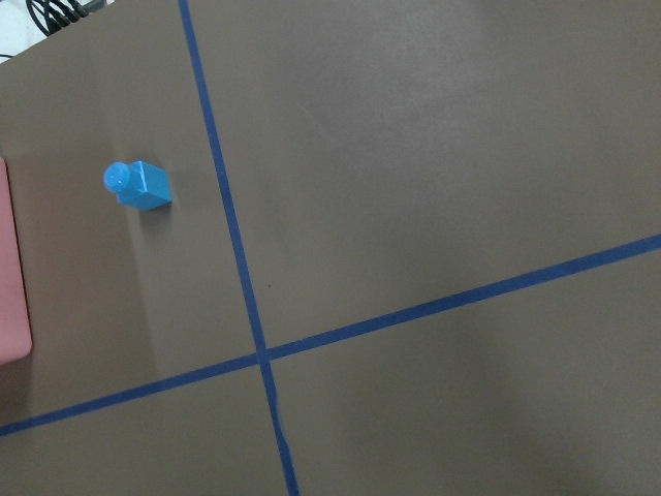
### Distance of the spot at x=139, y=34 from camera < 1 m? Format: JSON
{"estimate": true}

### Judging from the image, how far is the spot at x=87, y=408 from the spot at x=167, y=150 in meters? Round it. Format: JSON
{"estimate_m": 0.26}

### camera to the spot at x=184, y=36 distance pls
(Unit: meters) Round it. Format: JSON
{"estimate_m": 0.48}

